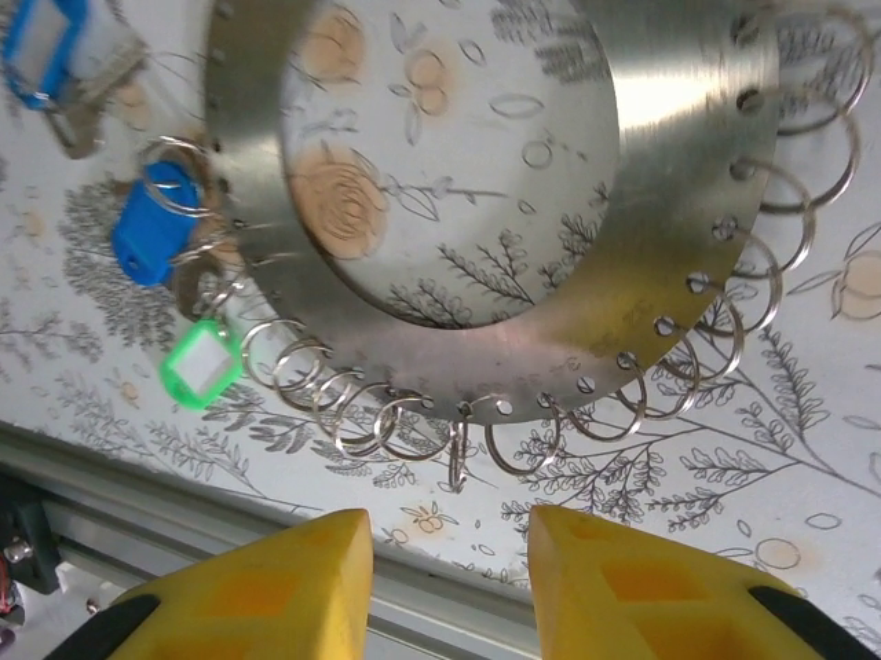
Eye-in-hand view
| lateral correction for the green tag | left |
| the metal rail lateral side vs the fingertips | left |
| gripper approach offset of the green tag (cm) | 10 |
